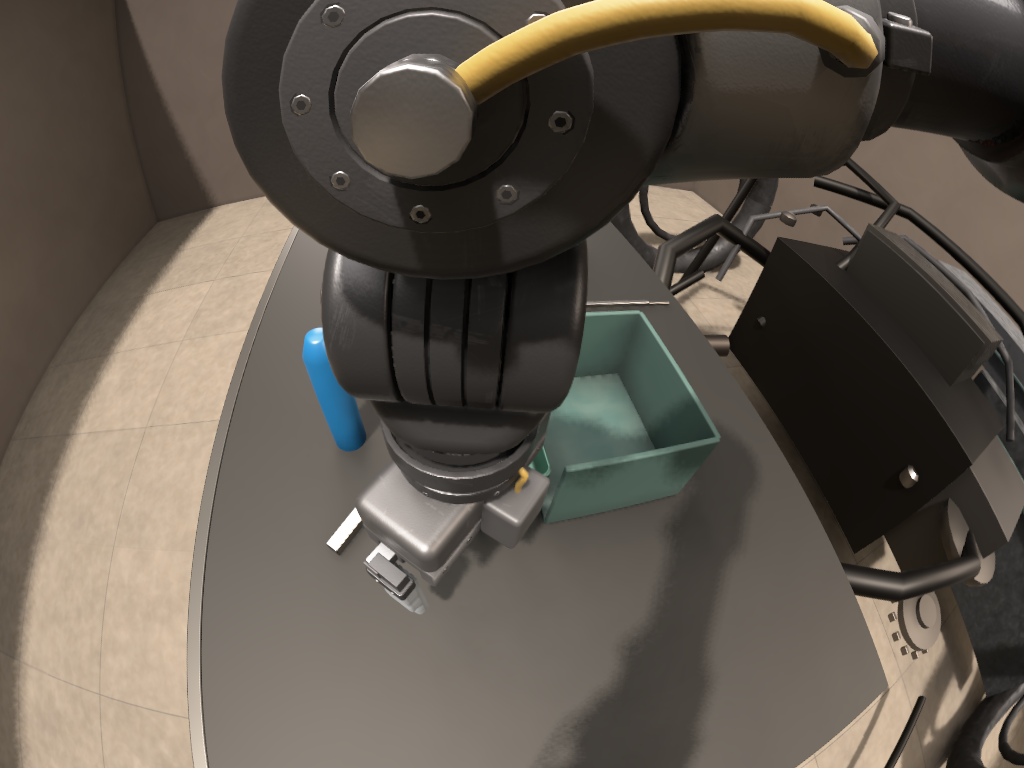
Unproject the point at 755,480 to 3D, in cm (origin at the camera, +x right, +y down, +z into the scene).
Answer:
(29.7, 11.8, 42.9)

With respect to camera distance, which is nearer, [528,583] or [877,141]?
[528,583]

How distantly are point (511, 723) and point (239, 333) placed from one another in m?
1.988

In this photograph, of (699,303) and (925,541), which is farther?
(699,303)

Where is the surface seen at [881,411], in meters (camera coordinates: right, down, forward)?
(1.031, 0.077, 0.813)

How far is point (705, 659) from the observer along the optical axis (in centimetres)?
28.9

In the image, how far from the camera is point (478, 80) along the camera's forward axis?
39 mm

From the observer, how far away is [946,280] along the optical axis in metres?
0.779

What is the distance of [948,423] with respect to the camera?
0.598 metres

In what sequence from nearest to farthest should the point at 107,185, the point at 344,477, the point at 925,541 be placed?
the point at 344,477
the point at 925,541
the point at 107,185

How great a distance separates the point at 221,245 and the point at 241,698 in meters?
2.953

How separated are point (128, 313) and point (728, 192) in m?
4.809

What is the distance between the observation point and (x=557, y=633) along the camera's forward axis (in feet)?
1.010

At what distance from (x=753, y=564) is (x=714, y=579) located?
5.5 cm

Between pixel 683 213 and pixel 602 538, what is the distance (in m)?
3.508

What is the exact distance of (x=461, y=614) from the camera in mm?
313

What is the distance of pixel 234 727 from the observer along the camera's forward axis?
203mm

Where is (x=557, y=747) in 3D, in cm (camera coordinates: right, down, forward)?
(3.7, 29.2, 23.7)

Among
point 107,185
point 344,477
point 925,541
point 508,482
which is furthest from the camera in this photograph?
point 107,185

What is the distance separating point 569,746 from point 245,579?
1.062 feet

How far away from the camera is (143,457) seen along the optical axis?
1.145 metres

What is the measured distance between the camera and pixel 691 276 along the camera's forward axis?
1.769m

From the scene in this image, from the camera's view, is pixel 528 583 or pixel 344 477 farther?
pixel 344 477
